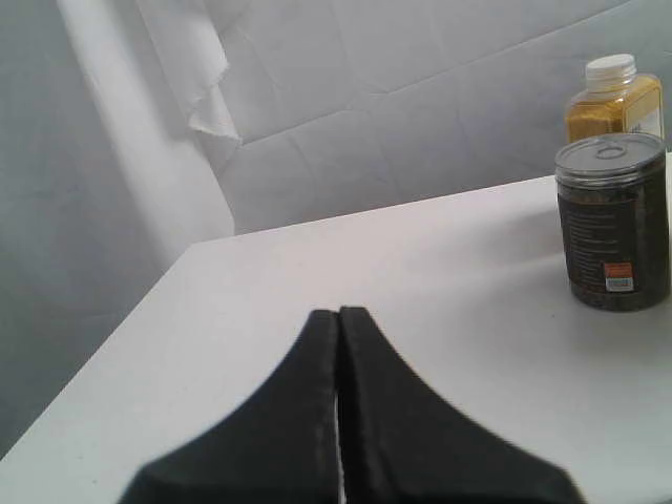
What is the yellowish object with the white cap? It is a plastic bottle or jar, apparently with yellowish contents.
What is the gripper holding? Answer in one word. Nothing
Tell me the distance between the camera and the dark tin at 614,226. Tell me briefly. Its depth is about 363 millimetres.
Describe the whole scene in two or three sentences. A mostly bare white tabletop stands in front of pale, wrinkled sheeting. Near the right edge are a dark cylindrical can and, behind it, a yellowish container with a white cap. The dark gripper reaches in from the bottom of the view.
